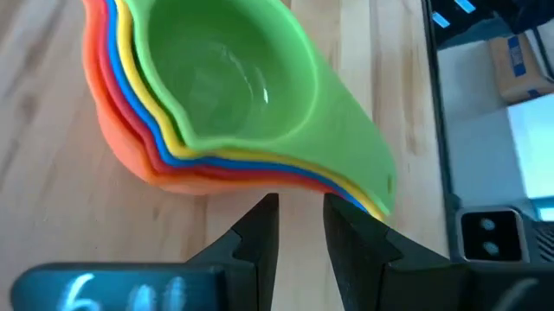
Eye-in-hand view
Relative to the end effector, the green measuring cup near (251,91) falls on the left.
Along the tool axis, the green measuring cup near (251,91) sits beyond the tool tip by 2 inches.
